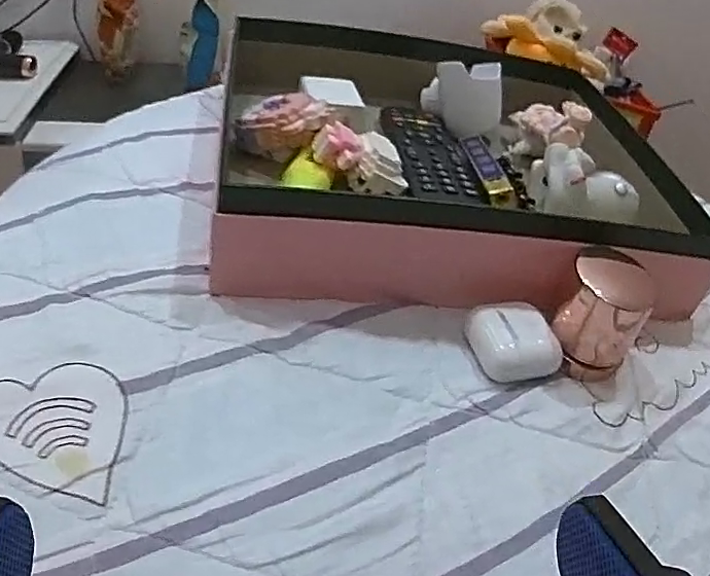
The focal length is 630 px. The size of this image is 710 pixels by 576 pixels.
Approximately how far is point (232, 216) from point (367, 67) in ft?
0.81

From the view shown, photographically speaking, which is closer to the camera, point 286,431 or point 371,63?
point 286,431

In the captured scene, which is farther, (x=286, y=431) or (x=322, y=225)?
(x=322, y=225)

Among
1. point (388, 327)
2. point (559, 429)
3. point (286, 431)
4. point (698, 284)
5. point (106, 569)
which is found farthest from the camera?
point (698, 284)

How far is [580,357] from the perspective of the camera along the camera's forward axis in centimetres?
29.4

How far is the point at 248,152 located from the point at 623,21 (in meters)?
1.20

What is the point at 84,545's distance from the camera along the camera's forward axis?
0.19 metres

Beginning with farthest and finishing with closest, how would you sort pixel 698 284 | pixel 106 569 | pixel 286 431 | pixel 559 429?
1. pixel 698 284
2. pixel 559 429
3. pixel 286 431
4. pixel 106 569

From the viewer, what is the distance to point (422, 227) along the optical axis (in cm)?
28.5

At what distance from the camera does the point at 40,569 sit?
0.18 m

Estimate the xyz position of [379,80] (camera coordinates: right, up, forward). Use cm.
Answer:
(2.1, 15.9, 47.1)

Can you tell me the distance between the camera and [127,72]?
1.14 meters

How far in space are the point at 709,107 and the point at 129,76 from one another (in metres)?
1.36

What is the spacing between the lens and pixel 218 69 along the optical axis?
1138mm

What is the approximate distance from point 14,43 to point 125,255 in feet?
3.48

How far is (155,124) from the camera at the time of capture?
40.0cm

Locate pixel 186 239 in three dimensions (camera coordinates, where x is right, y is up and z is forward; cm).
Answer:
(-8.6, 2.6, 31.9)

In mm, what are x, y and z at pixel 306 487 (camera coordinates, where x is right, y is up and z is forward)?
(-17, -73, 225)

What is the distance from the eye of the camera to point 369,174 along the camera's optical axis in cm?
35.3

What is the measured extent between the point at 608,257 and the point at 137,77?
1076mm

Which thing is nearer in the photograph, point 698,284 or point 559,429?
point 559,429

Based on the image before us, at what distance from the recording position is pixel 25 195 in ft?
1.06

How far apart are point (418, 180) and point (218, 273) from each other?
0.14m
